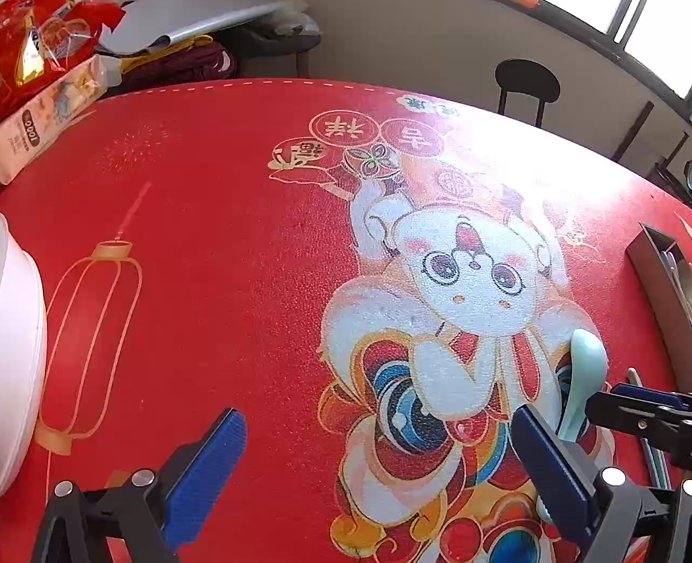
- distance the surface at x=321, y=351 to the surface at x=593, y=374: 0.176 meters
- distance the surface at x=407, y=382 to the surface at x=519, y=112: 1.275 meters
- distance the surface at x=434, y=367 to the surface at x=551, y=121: 1.336 meters
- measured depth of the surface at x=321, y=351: 0.179 meters
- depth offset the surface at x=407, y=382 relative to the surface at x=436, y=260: -0.053 meters
